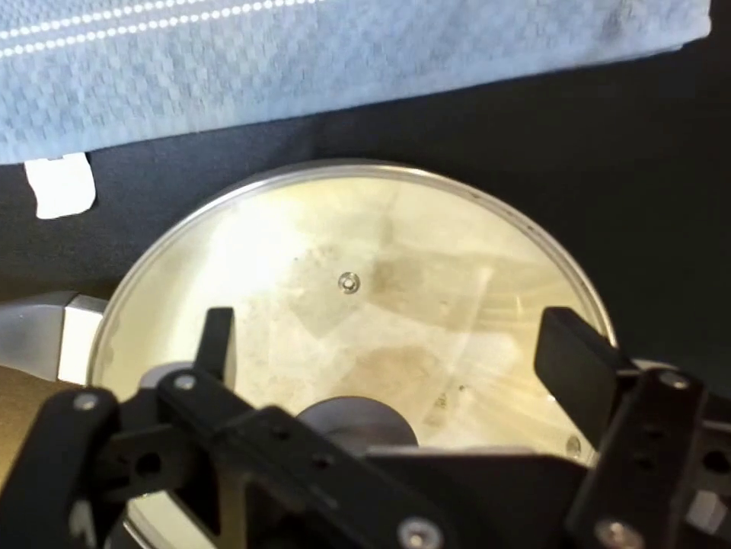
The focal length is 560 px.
### Which sits further from the lens, the knob or the lid?
lid

### Looking at the white tag, how wide is it, in centimetres? Number only.
3.7

### how far the towel located at (288, 77) from the lid located at (357, 229)
Give it in centimetres. Number only.
9.3

### How far away from the viewer does the white tag sit, in centimetres? Number only.
32.1

